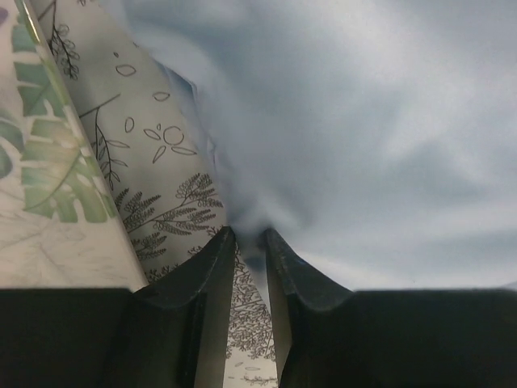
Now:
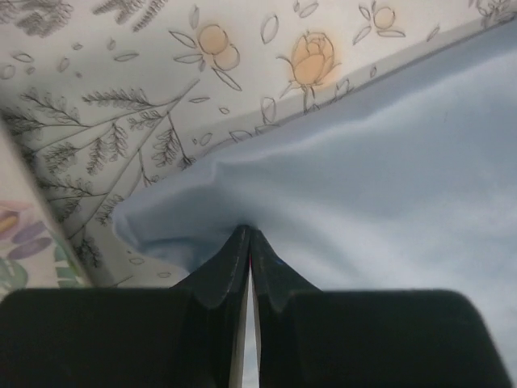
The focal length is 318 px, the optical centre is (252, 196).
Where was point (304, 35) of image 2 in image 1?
out of view
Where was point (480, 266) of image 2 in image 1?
out of view
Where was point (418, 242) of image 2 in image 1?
[499, 71]
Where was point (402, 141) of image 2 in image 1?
out of view
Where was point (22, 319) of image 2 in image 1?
on the gripper
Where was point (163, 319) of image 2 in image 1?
on the gripper
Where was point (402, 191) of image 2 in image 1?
out of view
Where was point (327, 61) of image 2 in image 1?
out of view
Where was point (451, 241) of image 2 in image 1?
out of view
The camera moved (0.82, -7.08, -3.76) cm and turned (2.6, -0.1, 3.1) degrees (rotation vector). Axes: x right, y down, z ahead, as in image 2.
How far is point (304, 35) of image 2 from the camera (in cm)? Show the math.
In image 1: out of view, so can't triangulate
Depth ≈ 11.7 cm
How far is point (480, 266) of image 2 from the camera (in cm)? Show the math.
In image 1: out of view, so can't triangulate
Depth ≈ 16.6 cm
